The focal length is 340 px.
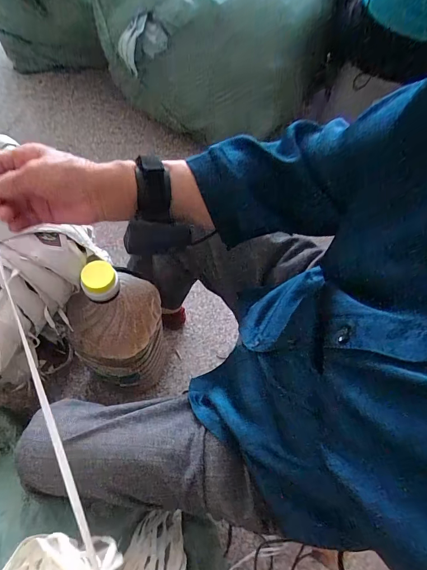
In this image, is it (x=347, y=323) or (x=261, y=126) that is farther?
(x=261, y=126)

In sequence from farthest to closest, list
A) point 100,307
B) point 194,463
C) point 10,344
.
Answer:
point 100,307
point 10,344
point 194,463

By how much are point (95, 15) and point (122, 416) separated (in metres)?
1.21

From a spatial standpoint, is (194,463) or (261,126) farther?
(261,126)

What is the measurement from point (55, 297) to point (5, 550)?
1.289ft

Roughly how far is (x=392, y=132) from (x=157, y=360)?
27.75 inches

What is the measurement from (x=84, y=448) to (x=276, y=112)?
44.84 inches

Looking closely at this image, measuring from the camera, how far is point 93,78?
1.14m

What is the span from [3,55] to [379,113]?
5.574ft

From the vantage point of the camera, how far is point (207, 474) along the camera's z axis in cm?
39.5

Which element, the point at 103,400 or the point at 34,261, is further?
the point at 103,400

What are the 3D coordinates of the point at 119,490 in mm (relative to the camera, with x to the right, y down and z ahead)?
(-117, 258, 365)

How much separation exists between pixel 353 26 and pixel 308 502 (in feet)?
4.16

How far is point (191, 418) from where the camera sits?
1.524 ft

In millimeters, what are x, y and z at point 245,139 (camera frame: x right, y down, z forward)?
(28, -141, 390)

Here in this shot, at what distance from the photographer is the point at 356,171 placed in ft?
1.21

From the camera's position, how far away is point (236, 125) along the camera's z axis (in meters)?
1.17

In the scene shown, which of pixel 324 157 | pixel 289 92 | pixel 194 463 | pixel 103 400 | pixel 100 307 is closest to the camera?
pixel 324 157

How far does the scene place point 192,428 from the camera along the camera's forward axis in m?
0.44

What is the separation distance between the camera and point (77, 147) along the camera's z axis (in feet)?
4.54

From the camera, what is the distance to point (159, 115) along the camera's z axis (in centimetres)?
114.9

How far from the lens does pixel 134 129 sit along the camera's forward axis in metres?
1.19

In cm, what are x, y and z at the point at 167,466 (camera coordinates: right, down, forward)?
(-5.9, 23.5, 38.9)
